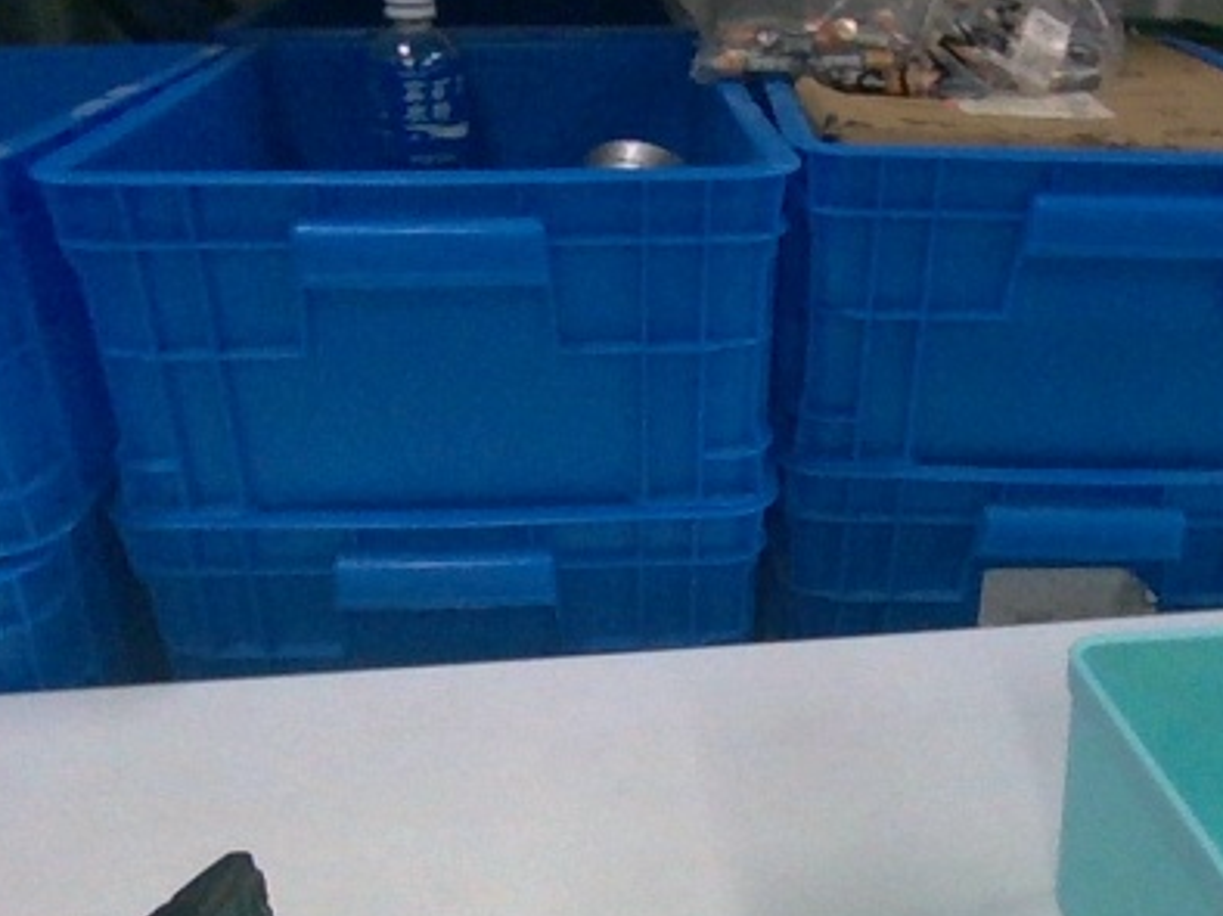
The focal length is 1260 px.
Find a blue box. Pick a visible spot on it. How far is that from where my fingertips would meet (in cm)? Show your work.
Where the fingertips would meet: at (793, 872), depth ≈ 10.0 cm
Blue box: at (526, 324), depth ≈ 54.5 cm
Forward = object depth − fingertip depth = 54.5 − 10.0 = 44.5 cm
Right of the fingertips ≈ -7.7 cm
Down from the fingertips ≈ -13.8 cm
Total distance = √(forward² + right² + down²) = √(44.5² + (-7.7)² + (-13.8)²) = 47.2 cm
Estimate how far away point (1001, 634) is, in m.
0.598
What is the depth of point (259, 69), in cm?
82.6
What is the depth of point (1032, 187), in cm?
56.9
